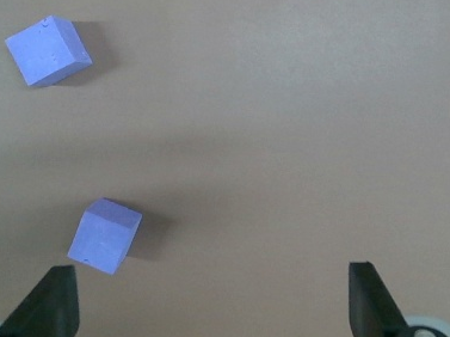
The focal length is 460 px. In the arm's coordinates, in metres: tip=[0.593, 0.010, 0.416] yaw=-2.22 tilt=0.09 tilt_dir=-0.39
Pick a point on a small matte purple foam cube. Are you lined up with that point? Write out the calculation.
Small matte purple foam cube: at (108, 225)
Where the gripper would land: (241, 139)
Error right in the picture ~ -0.153 m
Error up in the picture ~ -0.091 m
Picture right, in the arm's axes = (cos(yaw), sin(yaw)) = (cos(-2.22), sin(-2.22)) = (-0.605, -0.797)
Picture up, in the arm's axes = (-sin(yaw), cos(yaw)) = (0.797, -0.605)
Move = error right * picture right + error up * picture up = -0.153 * (-0.605, -0.797) + (-0.091) * (0.797, -0.605) = (0.020, 0.177) m
Goal = tip + move = (0.593, 0.010) + (0.020, 0.177) = (0.613, 0.187) m
Distance to move = sqrt(0.020**2 + 0.177**2) = 0.178 m
Lined up (within 0.02 m)? 0.178 >= 0.02, so no
